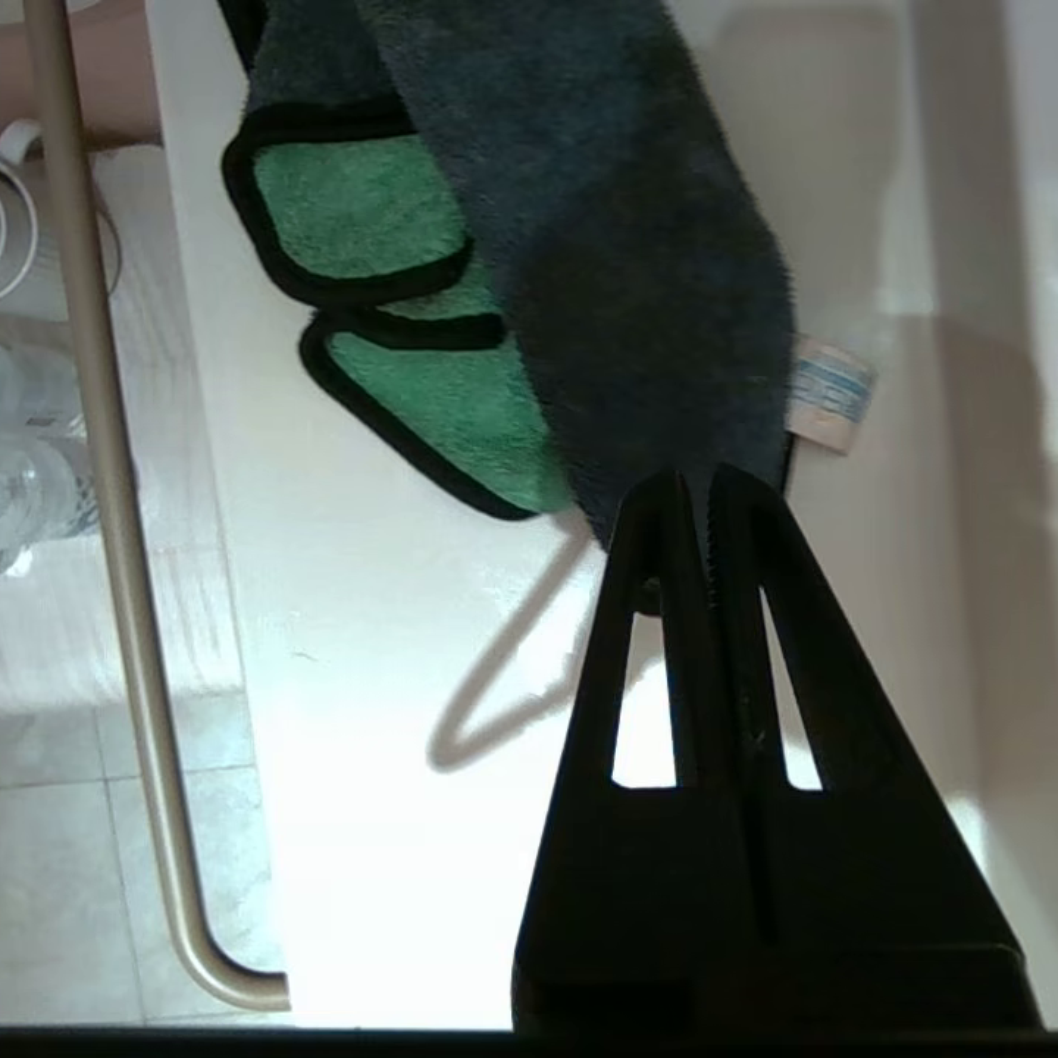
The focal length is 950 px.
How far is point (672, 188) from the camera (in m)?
0.238
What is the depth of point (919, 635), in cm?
27.5
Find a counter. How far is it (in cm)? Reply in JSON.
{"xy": [378, 661], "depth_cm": 29.2}
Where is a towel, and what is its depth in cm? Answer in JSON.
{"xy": [614, 222], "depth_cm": 23.8}
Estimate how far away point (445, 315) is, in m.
0.264
